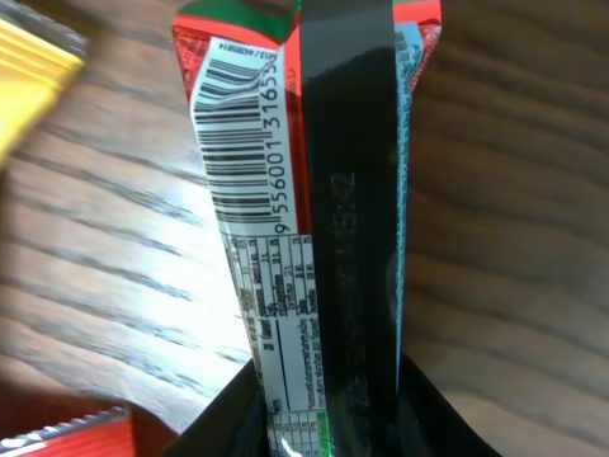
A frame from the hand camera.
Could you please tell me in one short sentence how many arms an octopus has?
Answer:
An octopus has eight arms.
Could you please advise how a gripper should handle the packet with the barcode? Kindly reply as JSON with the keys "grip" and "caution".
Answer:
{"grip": "Hold it gently but securely across its narrow sides", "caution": "Avoid squeezing hard or pulling at the seams, as the wrapper could tear"}
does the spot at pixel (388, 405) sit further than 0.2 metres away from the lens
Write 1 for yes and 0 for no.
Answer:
0
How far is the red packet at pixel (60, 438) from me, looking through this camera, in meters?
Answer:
0.103 metres
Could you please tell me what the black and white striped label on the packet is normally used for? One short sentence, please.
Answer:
A barcode is normally scanned to identify a product, such as at a shop checkout.
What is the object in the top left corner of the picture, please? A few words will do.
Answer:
Part of a yellow packet
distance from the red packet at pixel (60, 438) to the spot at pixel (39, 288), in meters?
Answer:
0.038 metres
